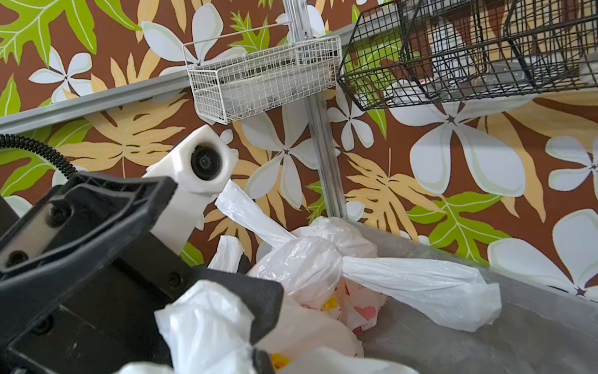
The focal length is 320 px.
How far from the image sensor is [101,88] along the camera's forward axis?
1.791 ft

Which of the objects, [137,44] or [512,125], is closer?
[512,125]

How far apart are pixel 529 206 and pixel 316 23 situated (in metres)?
0.50

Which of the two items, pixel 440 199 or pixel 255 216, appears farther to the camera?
pixel 440 199

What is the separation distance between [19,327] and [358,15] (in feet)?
2.18

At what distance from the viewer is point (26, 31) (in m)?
0.47

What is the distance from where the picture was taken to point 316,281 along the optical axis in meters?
0.41

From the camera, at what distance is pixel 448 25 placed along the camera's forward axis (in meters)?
0.51

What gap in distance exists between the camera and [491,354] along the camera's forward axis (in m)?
0.42

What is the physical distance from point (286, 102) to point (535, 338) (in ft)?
1.49

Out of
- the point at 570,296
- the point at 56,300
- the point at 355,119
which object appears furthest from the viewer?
the point at 355,119

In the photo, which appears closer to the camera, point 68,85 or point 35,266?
point 35,266

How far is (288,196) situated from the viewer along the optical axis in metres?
0.82

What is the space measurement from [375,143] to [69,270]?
2.207ft

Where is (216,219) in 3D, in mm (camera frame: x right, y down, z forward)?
(-189, 67, 713)

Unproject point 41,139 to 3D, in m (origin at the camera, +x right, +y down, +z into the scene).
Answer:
(-0.449, -0.077, 0.501)

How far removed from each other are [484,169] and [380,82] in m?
0.22

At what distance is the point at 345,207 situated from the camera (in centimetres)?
87.9

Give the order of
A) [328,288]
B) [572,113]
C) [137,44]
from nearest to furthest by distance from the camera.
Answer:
[328,288], [572,113], [137,44]

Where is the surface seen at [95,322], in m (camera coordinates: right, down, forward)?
(-0.084, 0.052, 0.123)

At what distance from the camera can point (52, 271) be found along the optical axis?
0.09 m

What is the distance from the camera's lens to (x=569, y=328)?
439 millimetres

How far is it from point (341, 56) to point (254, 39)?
206 millimetres
